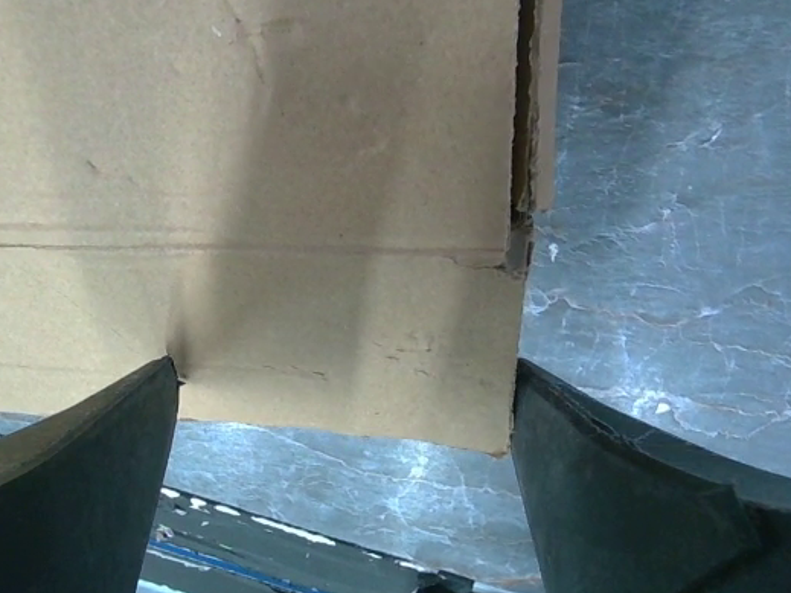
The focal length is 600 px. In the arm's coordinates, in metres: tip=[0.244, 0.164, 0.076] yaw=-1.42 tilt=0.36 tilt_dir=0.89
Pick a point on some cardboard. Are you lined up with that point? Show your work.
Cardboard: pixel (227, 153)
Spot straight below the gripper: (337, 373)
Error right in the picture: about -0.019 m
Error up in the picture: about 0.059 m
Picture right, in the arm's axes = (cos(yaw), sin(yaw)) = (cos(-1.42), sin(-1.42)) = (0.150, -0.989)
Picture up, in the arm's axes = (-sin(yaw), cos(yaw)) = (0.989, 0.150)
Move = error right * picture right + error up * picture up = -0.019 * (0.150, -0.989) + 0.059 * (0.989, 0.150) = (0.056, 0.028) m
New position = tip + move = (0.244, 0.164) + (0.056, 0.028) = (0.300, 0.192) m
Distance to move = sqrt(0.056^2 + 0.028^2) = 0.063 m
Lined up (within 0.02 m)? 0.063 >= 0.02, so no
